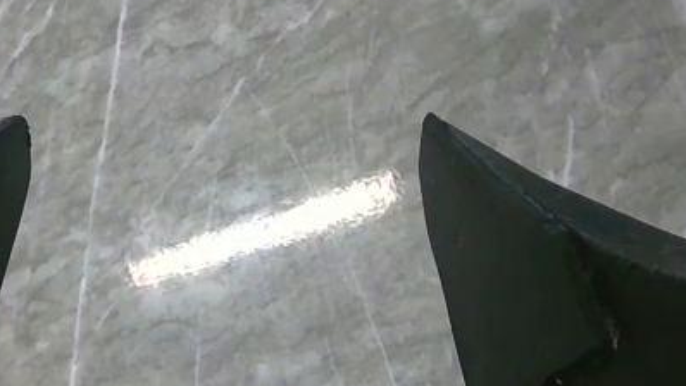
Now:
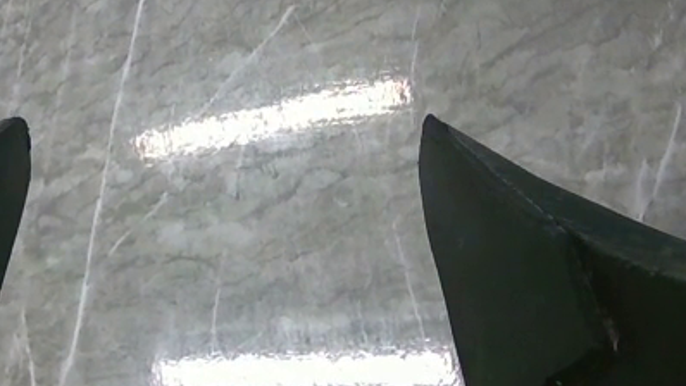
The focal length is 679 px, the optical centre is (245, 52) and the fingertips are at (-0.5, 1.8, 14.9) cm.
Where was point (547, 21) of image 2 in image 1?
[455, 63]
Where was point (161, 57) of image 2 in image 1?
[132, 138]
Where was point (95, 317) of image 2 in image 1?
out of view
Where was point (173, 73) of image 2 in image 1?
[143, 151]
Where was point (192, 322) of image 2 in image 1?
[176, 384]
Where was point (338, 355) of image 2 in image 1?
out of view
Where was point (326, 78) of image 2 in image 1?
[277, 137]
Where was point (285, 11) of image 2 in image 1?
[237, 83]
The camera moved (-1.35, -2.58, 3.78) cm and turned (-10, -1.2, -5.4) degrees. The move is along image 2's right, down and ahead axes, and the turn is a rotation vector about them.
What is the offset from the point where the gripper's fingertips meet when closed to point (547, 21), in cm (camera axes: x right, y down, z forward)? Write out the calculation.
In image 1: (455, 63)
Lens distortion: small
Without the rotation = (455, 63) rotated by (10, 1.2, 5.4) degrees = (477, -36)
Disparity in x = 477 - 547 = -70 px
Pixels from centre = 477 - 245 = 232 px
Depth = (focal length · move right - pixels from centre · move ahead) / disparity = (679 · (-1.35) - 232 · 3.78) / (-70) = (-916.65 - 876.96) / (-70) = -1793.61 / (-70) = 25.6 cm
Right of the camera = (x - centre x) · depth / focal length = (547 - 245) · 25.6 / 679 = 11.4 cm
Down from the camera = (y - centre y) · depth / focal length = (21 - 52) · 25.6 / 679 = -1.2 cm
From the fingertips = (right, down, depth) - fingertips = (11.4, -1.2, 25.6) - (-0.5, 1.8, 14.9) = (11.9, -3.0, 10.7) cm
Would the fingertips close on that exact spot? no
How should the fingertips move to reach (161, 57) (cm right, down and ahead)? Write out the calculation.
In image 1: (132, 138)
Lens distortion: small
Without the rotation = (132, 138) rotated by (10, 1.2, 5.4) degrees = (145, 9)
Disparity in y = 9 - 57 = -48 px
Pixels from centre = 9 - 52 = -43 px
Depth = (focal length · move down - pixels from centre · move ahead) / disparity = (679 · (-2.58) - (-43) · 3.78) / (-48) = (-1751.82 - (-162.54)) / (-48) = -1589.28 / (-48) = 33.1 cm
Right of the camera = (x - centre x) · depth / focal length = (161 - 245) · 33.1 / 679 = -4.1 cm
Down from the camera = (y - centre y) · depth / focal length = (57 - 52) · 33.1 / 679 = 0.2 cm
From the fingertips = (right, down, depth) - fingertips = (-4.1, 0.2, 33.1) - (-0.5, 1.8, 14.9) = (-3.6, -1.6, 18.2) cm
Would the fingertips close on that exact spot? no
